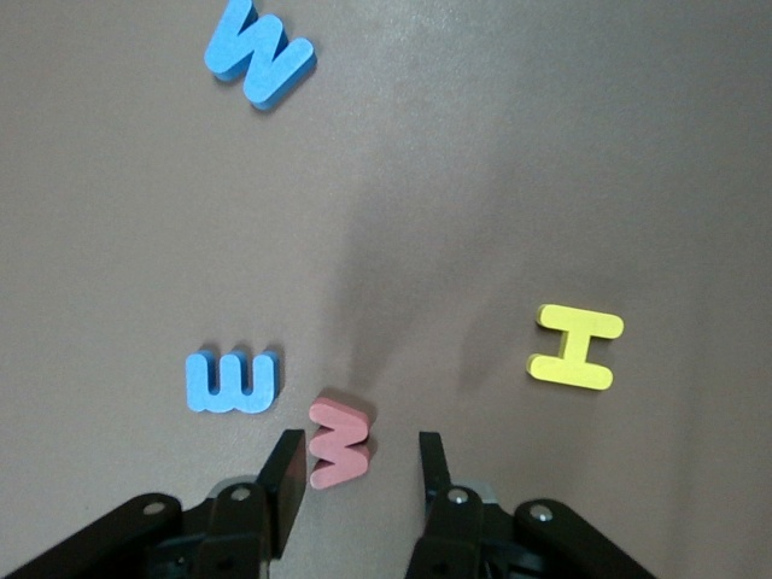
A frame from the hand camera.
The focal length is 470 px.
Teleop check — nudging the hand 3 centimeters forward, would it still be short of the small yellow foam letter located at x=569, y=368? (yes/no) No.
Identify whether the small yellow foam letter located at x=569, y=368 is left or right of the gripper in the image. Right.
Up or down relative to the camera picture to get the arm pointing at the small yellow foam letter located at x=569, y=368? Up.
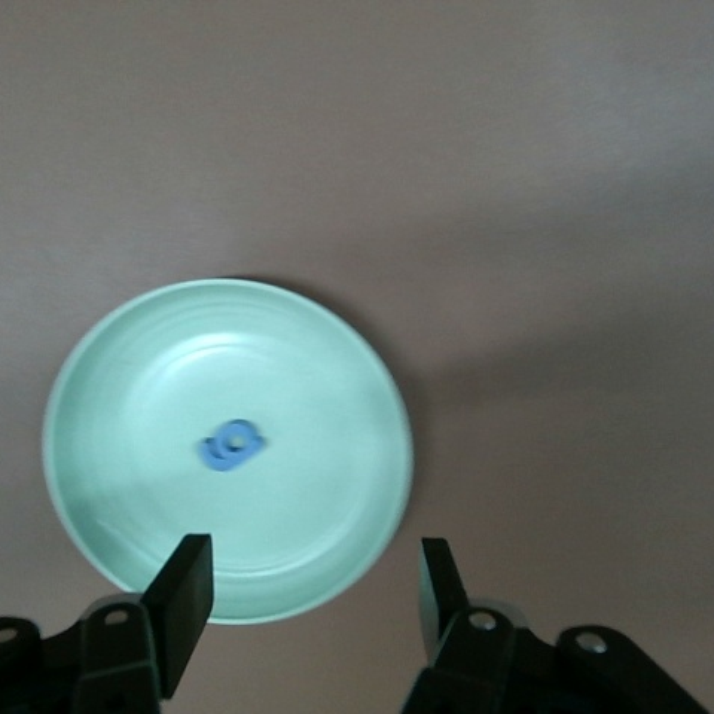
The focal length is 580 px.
Teleop check — nudging the hand 20 centimeters forward, would it still be short of the plate located at x=222, y=409? (yes/no) No.
Identify whether the plate located at x=222, y=409 is left or right of the gripper in the image. Left.
Up or down relative to the camera picture to get the arm pointing at the plate located at x=222, y=409? Up.
